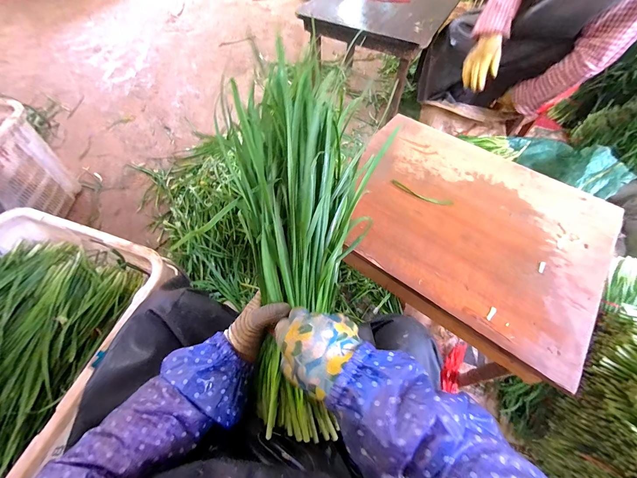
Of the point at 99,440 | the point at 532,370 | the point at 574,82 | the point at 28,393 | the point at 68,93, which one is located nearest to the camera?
the point at 99,440

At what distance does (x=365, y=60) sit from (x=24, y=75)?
6.213 feet

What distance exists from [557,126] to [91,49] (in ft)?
8.37

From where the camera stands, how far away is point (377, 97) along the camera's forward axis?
1455 mm

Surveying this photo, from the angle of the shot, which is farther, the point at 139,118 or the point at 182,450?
the point at 139,118

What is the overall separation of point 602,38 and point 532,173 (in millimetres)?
482

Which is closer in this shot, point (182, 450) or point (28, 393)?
point (182, 450)

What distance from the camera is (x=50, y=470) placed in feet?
0.85

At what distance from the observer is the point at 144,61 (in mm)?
1547

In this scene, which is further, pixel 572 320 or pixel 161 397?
pixel 572 320

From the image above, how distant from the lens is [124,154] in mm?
1245

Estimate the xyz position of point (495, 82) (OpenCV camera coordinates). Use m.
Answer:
(0.652, -0.576, 1.038)

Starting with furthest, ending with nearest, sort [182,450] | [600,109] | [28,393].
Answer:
[600,109] > [28,393] > [182,450]

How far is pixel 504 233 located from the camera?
60.5cm

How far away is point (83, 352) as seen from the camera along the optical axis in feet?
2.00

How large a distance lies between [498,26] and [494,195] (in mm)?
633

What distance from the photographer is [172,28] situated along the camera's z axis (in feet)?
5.73

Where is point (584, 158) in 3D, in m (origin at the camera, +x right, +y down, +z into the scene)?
(0.831, -0.252, 0.880)

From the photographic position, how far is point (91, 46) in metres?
1.67

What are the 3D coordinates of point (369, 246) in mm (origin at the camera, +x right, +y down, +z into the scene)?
(106, 16, 580)

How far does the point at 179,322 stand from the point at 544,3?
1.26m

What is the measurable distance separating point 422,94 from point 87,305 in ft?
4.41

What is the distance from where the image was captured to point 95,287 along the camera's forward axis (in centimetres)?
65.6
